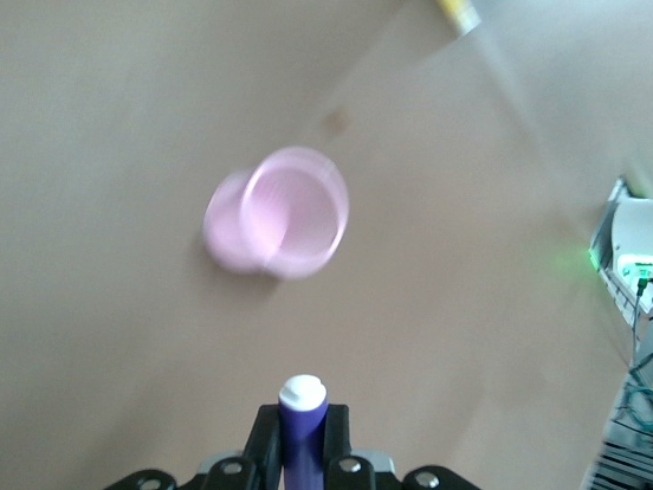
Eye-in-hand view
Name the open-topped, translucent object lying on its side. A plastic cup
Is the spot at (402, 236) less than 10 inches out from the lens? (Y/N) N
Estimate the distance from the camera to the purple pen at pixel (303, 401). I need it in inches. about 5.5 inches
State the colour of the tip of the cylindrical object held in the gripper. The tip is white.
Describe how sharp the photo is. The photo looks blurry, with soft edges on the objects lying on the surface.
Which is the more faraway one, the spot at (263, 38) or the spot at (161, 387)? the spot at (263, 38)
